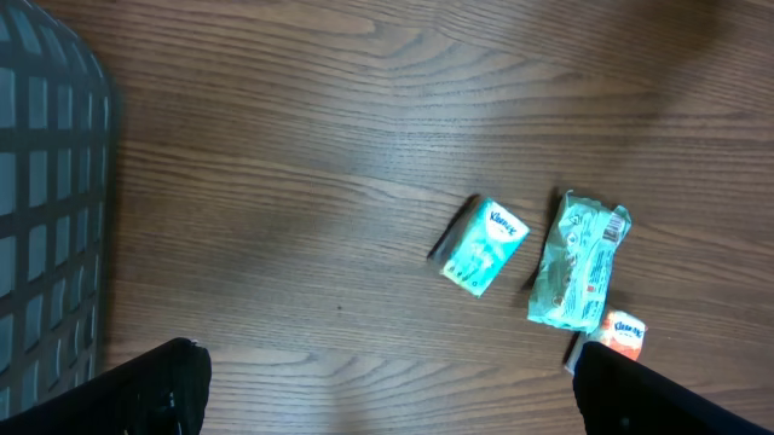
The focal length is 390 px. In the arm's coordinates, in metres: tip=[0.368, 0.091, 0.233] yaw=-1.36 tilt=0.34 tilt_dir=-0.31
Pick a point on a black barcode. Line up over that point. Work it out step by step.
Black barcode: at (611, 235)
Going straight down, the gripper lands at: (339, 211)
Gap right in the image ≈ 0.241 m
Gap up in the image ≈ -0.023 m
Image right, in the arm's axes = (cos(yaw), sin(yaw)) = (cos(-1.36), sin(-1.36)) = (0.209, -0.978)
Image up, in the arm's axes = (-sin(yaw), cos(yaw)) = (0.978, 0.209)
Move = gap right × image right + gap up × image up = 0.241 × (0.209, -0.978) + (-0.023) × (0.978, 0.209) = (0.028, -0.241) m
New position = tip + move = (0.368, 0.091) + (0.028, -0.241) = (0.396, -0.150) m
Distance to move = √(0.028² + (-0.241)²) = 0.243 m
Lined up before moving (within 0.02 m)? 0.243 ≥ 0.02, so no
